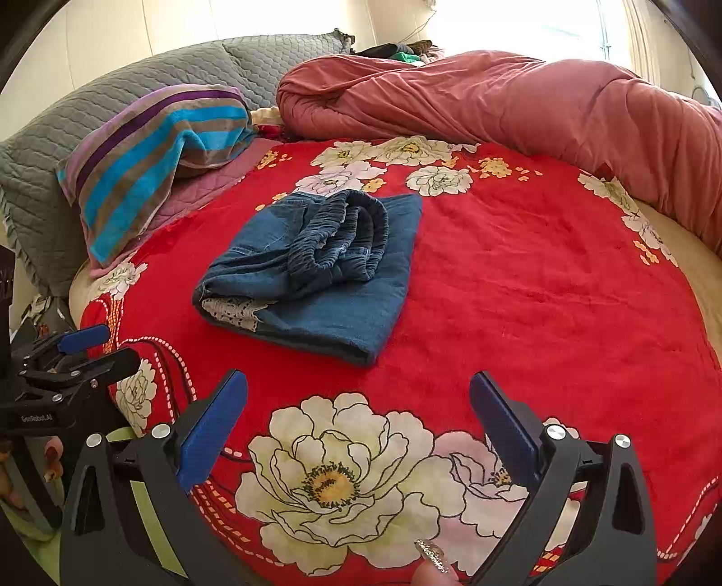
Quick one: depth of the red flowered blanket at pixel (518, 280)? In mm, please. Roughly is fine. Say it as you would aloud.
two hundred twenty-seven millimetres

Quick one: depth of the striped towel at pixel (153, 153)? In mm, please. Roughly is fine. Say it as you would aloud.
four hundred forty-six millimetres

Quick one: depth of the rolled pink duvet at pixel (518, 99)? In mm, please. Roughly is fine. Say it as you would aloud.
three hundred eighty-five millimetres

Quick one: depth of the spot at (201, 358)? In mm, please. Roughly is fine. Say it as you would aloud.
two hundred twenty millimetres

